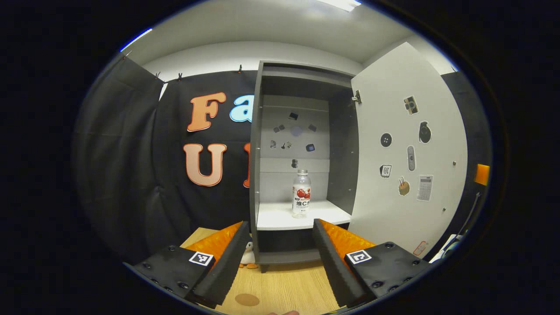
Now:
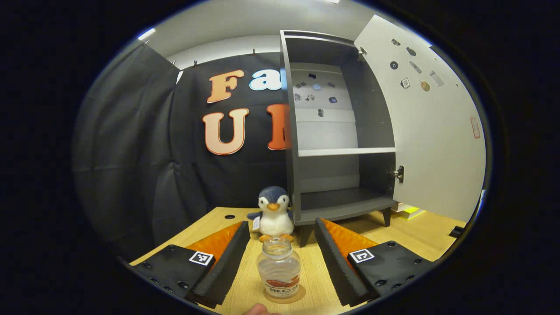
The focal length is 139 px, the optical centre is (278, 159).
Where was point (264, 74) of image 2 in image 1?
[246, 101]
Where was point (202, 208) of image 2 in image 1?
[187, 228]
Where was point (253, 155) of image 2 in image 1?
[230, 190]
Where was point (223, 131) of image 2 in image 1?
[202, 163]
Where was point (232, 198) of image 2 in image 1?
[213, 224]
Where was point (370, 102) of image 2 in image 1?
[346, 162]
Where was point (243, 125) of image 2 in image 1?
[221, 161]
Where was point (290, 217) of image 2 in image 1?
[254, 254]
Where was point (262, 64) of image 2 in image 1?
[246, 88]
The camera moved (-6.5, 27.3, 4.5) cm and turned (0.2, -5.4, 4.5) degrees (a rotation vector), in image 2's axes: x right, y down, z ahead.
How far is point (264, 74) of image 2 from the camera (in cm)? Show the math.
Match in image 1: (246, 101)
Lens distortion: too large to triangulate
Depth ~ 85.0 cm
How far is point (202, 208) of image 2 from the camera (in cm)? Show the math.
Match in image 1: (187, 228)
Lens distortion: too large to triangulate
Depth ~ 83.1 cm
